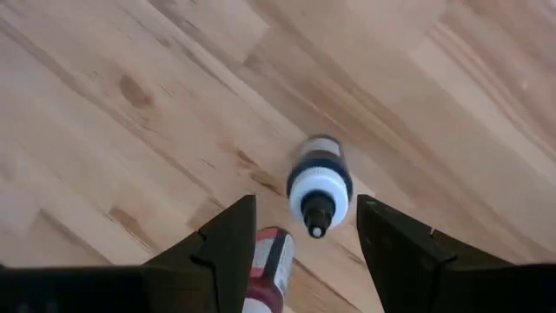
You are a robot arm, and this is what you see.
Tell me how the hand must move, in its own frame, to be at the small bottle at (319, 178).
Right by 0.6 cm, then up by 0.1 cm, then forward by 2.3 cm

